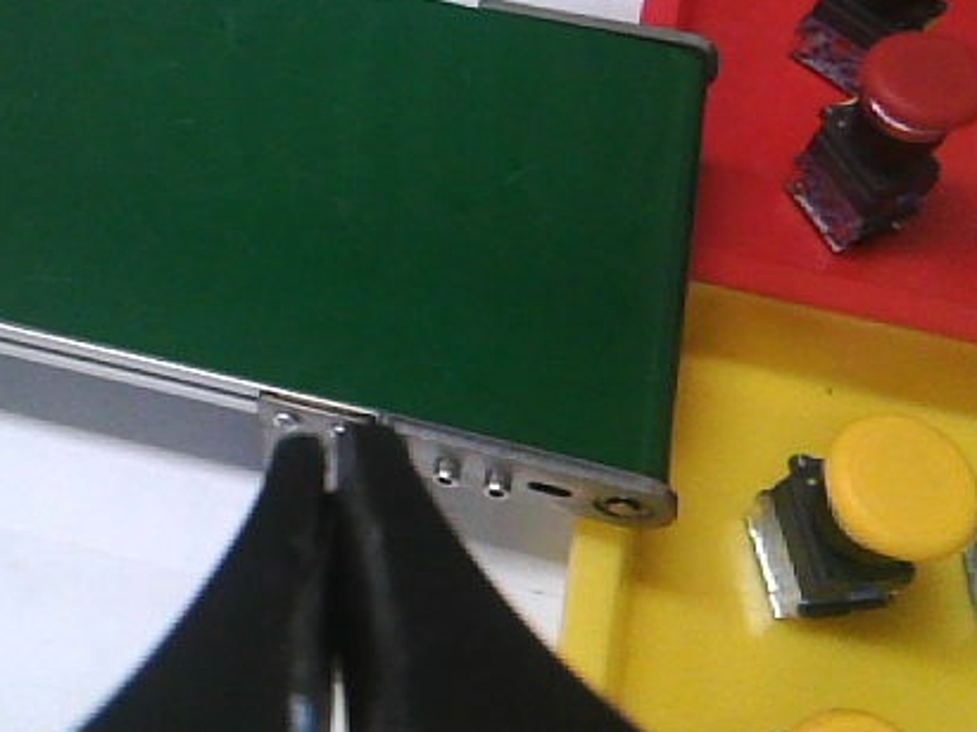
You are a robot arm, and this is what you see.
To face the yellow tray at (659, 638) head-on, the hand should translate nine centimetres right and seventeen centimetres down.
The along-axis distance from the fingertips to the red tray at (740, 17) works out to thirty-seven centimetres.
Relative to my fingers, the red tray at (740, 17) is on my right.
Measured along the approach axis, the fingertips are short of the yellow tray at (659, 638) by eighteen centimetres.
